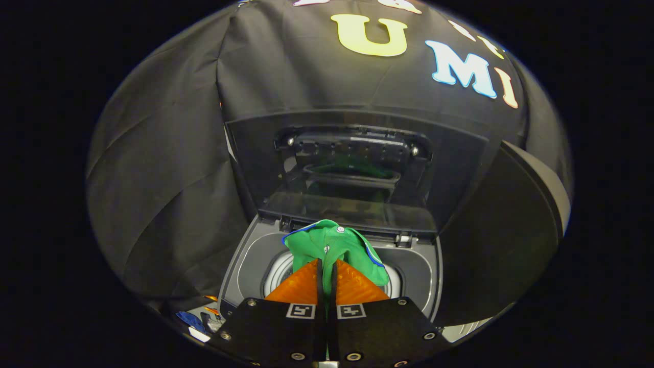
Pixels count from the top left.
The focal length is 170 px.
Give me the depth of the washing machine located at x=245, y=260.
1) 26.1cm 2) 17.2cm
1)
Which is closest to the camera between the surface at x=345, y=170 and the surface at x=280, y=110?
1) the surface at x=345, y=170 2) the surface at x=280, y=110
1)
Compute the depth of the surface at x=247, y=280 in camera coordinates.
1) 23.9cm 2) 11.3cm
1)
